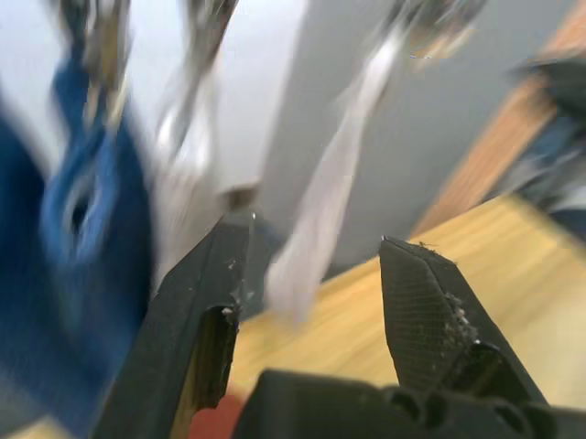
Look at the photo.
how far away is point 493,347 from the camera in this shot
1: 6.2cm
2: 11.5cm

1

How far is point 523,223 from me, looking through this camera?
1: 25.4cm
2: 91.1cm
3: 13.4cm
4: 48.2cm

4

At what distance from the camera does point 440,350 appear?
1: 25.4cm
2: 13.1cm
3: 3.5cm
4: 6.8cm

4

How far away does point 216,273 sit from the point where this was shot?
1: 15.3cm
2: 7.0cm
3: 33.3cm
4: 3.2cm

2

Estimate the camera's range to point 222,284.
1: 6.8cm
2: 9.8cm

1

